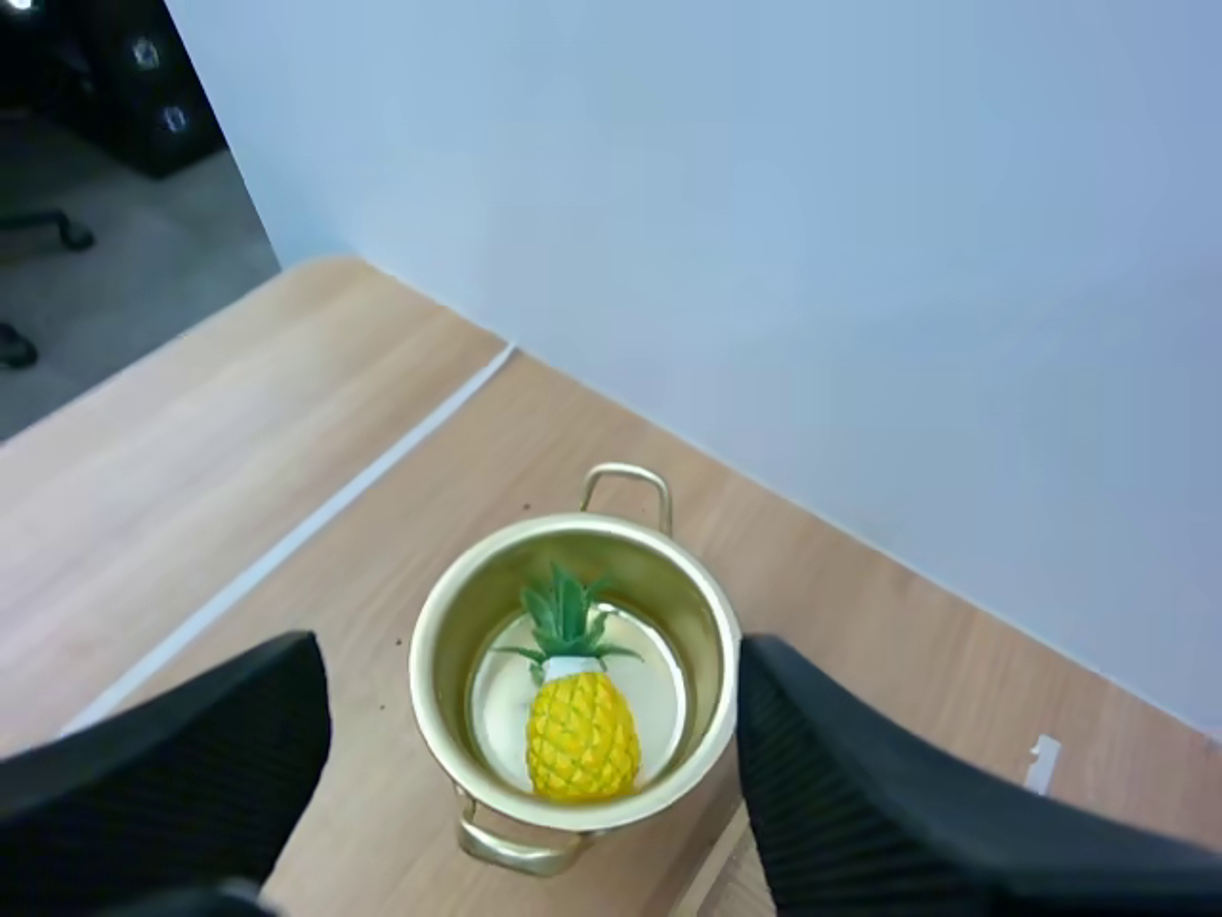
Input: Say the depth of the pot.
Output: Around 41 cm.
Input: To pick up the pot, how wide is it across?
Output: It's about 16 cm across.
Input: Work out how far the pot @ (673, 616) is from the pineapple @ (583, 746).
Output: That's roughly 9 cm.
Input: From this vantage point, how far off is the pineapple?
Output: 35 cm or so.
